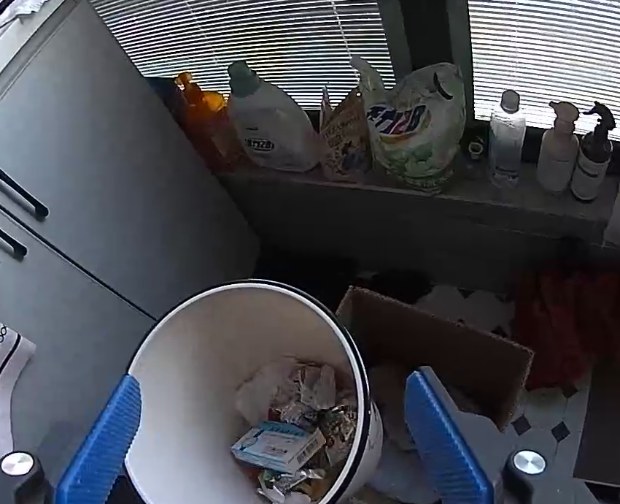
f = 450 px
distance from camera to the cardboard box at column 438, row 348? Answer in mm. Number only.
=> 680
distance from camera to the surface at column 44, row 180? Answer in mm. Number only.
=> 549
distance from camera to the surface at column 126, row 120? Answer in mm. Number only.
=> 676
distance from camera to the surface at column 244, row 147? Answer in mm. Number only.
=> 879
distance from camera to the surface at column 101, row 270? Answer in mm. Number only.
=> 679
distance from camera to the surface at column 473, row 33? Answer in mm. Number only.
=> 595
